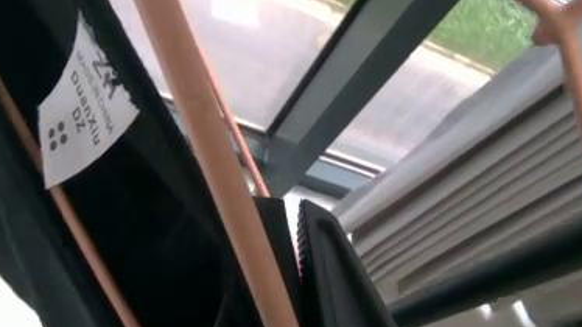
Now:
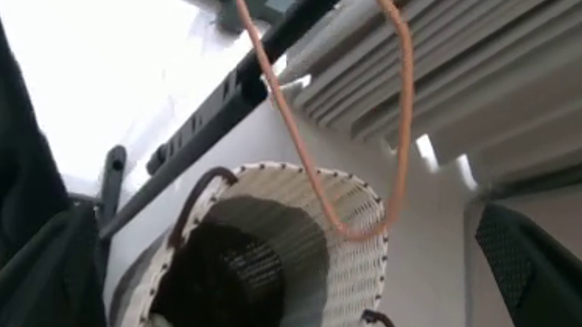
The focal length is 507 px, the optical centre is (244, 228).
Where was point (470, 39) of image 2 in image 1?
[516, 203]
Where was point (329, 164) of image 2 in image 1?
hidden
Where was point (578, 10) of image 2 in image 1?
out of view
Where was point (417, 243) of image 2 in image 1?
out of view
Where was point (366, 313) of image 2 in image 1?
out of view
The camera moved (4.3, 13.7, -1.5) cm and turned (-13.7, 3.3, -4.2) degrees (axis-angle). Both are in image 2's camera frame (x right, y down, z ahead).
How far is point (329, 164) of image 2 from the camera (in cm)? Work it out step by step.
Same point in image 1: hidden, so can't triangulate
Depth by eye ≈ 148.7 cm
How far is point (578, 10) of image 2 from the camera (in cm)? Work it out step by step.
Same point in image 1: out of view, so can't triangulate
Depth by eye ≈ 95.4 cm
